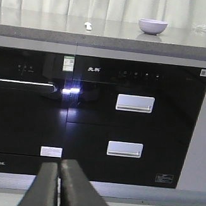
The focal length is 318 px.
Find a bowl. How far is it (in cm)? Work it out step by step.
Location: (153, 25)
Edge pixels: (139, 25), (165, 29)
Apparent size = √((165 - 139)² + (29 - 25)²) = 26 px
Physical size ≈ 11.2 cm
Depth = focal length × physical size / apparent size = 318 × 11.2 / 26 = 137.0 cm
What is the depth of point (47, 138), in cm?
145.8
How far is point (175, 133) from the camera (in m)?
1.459
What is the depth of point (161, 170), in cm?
153.8
